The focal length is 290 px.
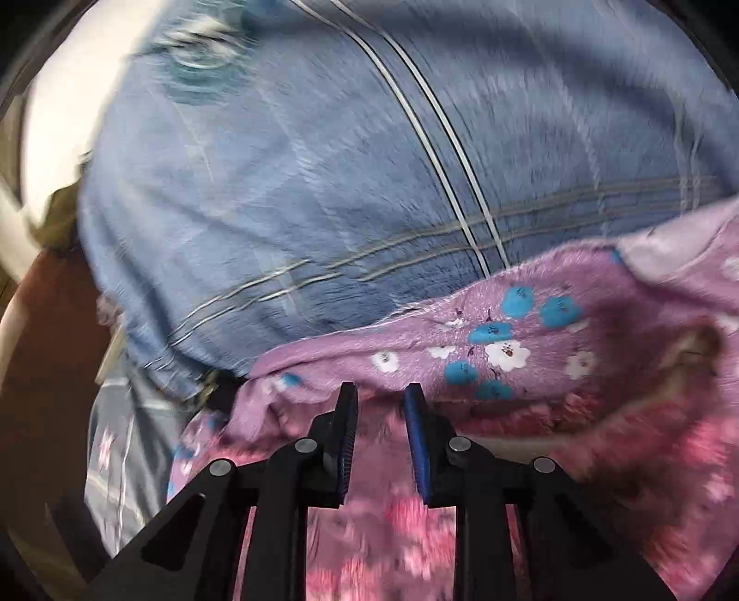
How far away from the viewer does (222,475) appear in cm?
6.2

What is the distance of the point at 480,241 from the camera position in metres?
0.158

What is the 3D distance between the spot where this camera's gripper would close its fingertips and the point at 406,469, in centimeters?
5.1

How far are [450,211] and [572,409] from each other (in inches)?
5.01

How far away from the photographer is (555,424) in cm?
11.1

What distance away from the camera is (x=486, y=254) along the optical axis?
0.162 metres

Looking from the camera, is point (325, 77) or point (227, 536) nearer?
point (227, 536)

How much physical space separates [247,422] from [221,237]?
17.3 centimetres

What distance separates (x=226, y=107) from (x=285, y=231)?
11.1 centimetres

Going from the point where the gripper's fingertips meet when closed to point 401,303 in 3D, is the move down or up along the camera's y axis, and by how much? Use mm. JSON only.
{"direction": "up", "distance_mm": 46}

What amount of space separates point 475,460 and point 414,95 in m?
0.167

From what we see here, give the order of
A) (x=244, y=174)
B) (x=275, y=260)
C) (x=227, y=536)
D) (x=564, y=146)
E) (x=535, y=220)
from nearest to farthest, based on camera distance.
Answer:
(x=227, y=536), (x=564, y=146), (x=535, y=220), (x=244, y=174), (x=275, y=260)

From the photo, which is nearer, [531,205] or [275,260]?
[531,205]

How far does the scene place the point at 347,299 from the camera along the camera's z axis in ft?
0.686

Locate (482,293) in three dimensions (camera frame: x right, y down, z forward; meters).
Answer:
(0.065, -0.014, 0.163)

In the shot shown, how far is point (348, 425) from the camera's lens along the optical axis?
0.304ft

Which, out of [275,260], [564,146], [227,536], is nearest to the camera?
[227,536]

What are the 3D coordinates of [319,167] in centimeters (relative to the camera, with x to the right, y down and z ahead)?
(-3.5, -9.4, 15.9)

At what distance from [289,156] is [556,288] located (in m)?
0.183

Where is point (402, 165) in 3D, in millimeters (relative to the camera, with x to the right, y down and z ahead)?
(16, -86, 146)

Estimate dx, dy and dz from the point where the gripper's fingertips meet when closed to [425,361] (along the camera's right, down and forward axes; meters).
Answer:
(0.031, -0.009, 0.047)

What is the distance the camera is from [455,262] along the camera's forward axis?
0.171 metres

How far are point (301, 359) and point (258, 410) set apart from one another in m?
0.073

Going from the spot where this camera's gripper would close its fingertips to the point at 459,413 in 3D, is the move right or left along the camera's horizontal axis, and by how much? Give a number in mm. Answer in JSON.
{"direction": "right", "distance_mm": 46}

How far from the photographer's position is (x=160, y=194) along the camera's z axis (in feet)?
0.660

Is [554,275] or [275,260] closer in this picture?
[554,275]

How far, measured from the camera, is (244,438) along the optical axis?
234 millimetres
